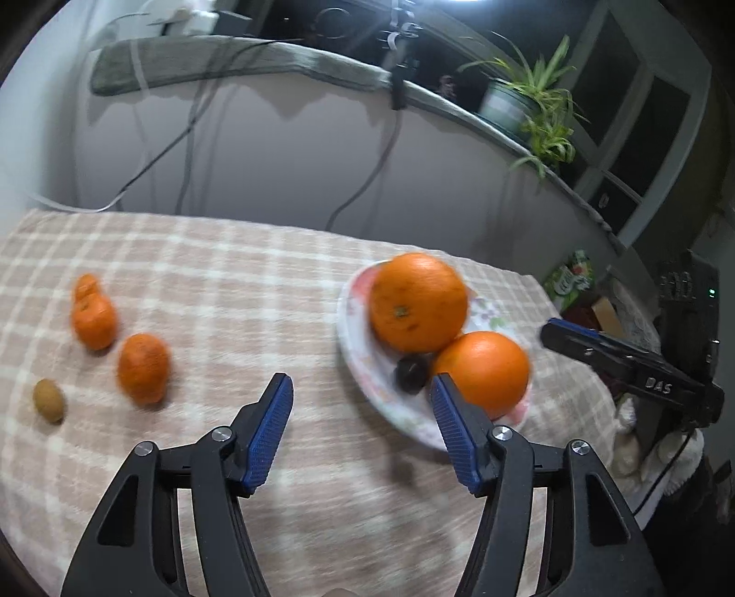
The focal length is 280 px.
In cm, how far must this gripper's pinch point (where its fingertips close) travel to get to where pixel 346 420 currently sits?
5.6

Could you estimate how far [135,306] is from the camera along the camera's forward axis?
15.7cm

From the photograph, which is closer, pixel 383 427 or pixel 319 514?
pixel 319 514

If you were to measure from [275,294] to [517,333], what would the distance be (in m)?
0.282

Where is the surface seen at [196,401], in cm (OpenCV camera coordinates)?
(-9.8, 5.7, 14.0)

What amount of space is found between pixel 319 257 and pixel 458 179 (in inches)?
13.06

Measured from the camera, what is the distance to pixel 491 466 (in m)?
0.065

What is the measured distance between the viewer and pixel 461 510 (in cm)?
14.3

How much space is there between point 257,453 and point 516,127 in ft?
2.053

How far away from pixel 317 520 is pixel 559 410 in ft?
0.895

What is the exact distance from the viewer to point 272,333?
0.193m

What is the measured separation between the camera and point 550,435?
0.701 ft

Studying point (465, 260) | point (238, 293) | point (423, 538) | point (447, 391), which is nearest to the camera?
point (447, 391)

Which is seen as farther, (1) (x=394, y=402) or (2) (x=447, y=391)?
(1) (x=394, y=402)

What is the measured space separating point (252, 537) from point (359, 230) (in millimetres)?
471

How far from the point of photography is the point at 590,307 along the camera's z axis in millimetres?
652

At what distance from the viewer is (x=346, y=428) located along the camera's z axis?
0.166 meters

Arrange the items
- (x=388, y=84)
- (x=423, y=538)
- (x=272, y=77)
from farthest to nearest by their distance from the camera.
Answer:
1. (x=388, y=84)
2. (x=272, y=77)
3. (x=423, y=538)

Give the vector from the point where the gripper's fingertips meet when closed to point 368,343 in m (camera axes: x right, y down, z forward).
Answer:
(0.005, -0.008, 0.065)

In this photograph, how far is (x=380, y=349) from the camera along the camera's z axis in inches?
8.09

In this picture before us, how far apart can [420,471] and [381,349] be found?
9.3 cm

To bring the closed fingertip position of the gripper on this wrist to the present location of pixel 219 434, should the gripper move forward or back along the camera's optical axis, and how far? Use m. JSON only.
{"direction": "back", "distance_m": 0.058}

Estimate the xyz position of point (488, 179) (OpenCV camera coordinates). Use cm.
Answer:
(23.9, -23.9, 45.9)

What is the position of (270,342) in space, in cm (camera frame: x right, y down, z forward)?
(-6.4, 2.6, 18.8)

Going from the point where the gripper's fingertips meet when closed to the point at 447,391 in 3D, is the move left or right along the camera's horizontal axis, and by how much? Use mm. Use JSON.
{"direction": "right", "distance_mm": 33}

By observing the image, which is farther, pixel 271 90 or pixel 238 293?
pixel 271 90

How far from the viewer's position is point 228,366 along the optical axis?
164mm
